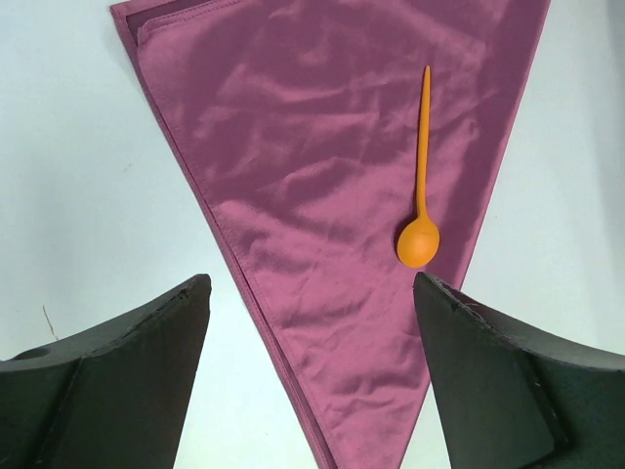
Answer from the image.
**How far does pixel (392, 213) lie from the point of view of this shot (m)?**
0.332

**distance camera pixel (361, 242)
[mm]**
325

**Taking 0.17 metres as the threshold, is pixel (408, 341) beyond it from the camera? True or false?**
True

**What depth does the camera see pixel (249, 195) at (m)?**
0.291

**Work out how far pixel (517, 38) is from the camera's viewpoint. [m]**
0.362

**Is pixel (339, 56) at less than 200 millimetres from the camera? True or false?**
False

